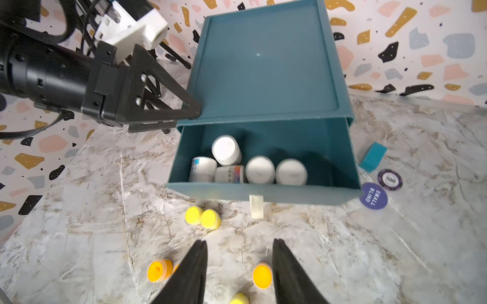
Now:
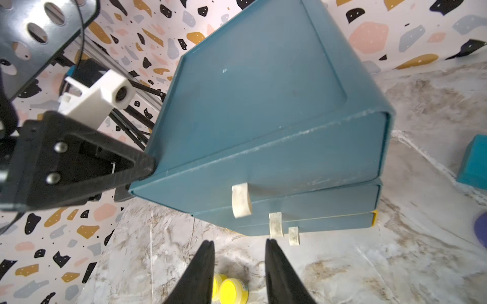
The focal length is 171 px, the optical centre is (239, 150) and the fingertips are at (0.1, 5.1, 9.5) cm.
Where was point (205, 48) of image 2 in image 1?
[234, 22]
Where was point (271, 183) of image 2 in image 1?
[283, 147]
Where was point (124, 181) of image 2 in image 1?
[179, 117]
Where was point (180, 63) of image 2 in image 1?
[207, 24]
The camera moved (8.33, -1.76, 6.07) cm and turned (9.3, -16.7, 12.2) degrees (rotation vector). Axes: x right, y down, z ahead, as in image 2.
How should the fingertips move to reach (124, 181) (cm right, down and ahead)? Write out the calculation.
Match in image 1: (179, 117)
Lens distortion: small
Without the rotation = (179, 117) rotated by (-9.3, 16.7, -12.2) degrees = (229, 154)
Parallax in x = 229 − 124 = 105 px
Pixels from centre = 229 − 239 = -10 px
Depth = (focal length × move right − pixels from centre × move ahead) ÷ parallax = (171 × 8.33 − (-10) × 6.07) ÷ 105 = (1424.43 − (-60.7)) ÷ 105 = 1485.13 ÷ 105 = 14.1 cm
Right of the camera ≈ -9.5 cm
Down from the camera ≈ 2.4 cm
Offset = (right, down, depth) − fingertips = (-9.5, 2.4, 14.1) − (0.1, 5.1, 9.5) = (-9.6, -2.7, 4.6) cm
Would the fingertips close on that exact spot? no
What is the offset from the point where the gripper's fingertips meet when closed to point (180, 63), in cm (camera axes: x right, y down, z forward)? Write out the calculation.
Match in image 1: (207, 24)
Lens distortion: small
Without the rotation = (207, 24) rotated by (-9.3, 16.7, -12.2) degrees = (238, 69)
Parallax in x = 238 − 180 = 58 px
Pixels from centre = 238 − 239 = -1 px
Depth = (focal length × move right − pixels from centre × move ahead) ÷ parallax = (171 × 8.33 − (-1) × 6.07) ÷ 58 = (1424.43 − (-6.07)) ÷ 58 = 1430.5 ÷ 58 = 24.7 cm
Right of the camera ≈ -8.6 cm
Down from the camera ≈ -11.8 cm
Offset = (right, down, depth) − fingertips = (-8.6, -11.8, 24.7) − (0.1, 5.1, 9.5) = (-8.7, -16.9, 15.2) cm
Would the fingertips close on that exact spot? no
